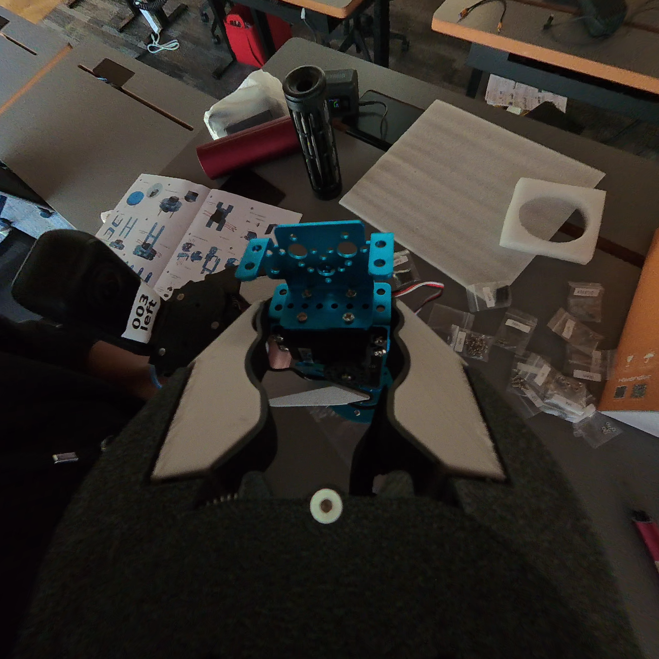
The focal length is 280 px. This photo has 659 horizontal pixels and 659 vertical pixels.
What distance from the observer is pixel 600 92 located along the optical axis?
0.864m

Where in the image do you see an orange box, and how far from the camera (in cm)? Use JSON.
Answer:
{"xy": [634, 338], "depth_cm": 34.1}

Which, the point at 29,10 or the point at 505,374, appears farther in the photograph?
the point at 29,10

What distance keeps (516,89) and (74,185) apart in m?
2.391

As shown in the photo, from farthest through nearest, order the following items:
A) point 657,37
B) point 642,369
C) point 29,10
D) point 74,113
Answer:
point 29,10, point 74,113, point 657,37, point 642,369

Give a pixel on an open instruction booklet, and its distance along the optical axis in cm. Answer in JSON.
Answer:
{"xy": [199, 228], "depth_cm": 53.5}

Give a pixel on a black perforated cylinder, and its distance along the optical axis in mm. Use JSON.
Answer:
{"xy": [313, 131], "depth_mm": 389}

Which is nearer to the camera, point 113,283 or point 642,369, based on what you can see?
point 113,283

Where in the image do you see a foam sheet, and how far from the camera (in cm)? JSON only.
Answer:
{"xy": [463, 185], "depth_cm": 46.5}

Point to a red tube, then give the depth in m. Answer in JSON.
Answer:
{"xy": [246, 149], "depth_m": 0.518}

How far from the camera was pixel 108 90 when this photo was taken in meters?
1.268

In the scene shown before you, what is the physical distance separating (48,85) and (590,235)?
2.286 m

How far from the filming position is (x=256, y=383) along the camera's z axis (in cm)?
8.7

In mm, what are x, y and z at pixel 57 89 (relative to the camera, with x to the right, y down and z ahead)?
(-1328, -1172, 1348)

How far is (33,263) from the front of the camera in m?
0.127

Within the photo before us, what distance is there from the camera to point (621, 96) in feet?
2.765

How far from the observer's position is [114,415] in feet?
0.996

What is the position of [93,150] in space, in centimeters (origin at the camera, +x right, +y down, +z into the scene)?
(-99.5, -75.4, 116.4)

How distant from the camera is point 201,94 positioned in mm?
1157

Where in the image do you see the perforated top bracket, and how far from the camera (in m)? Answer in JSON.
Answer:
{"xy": [321, 264], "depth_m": 0.120}

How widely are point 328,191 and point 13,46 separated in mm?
2763

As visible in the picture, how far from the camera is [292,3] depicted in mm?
1333

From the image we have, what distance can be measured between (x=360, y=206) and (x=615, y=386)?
1.434 ft
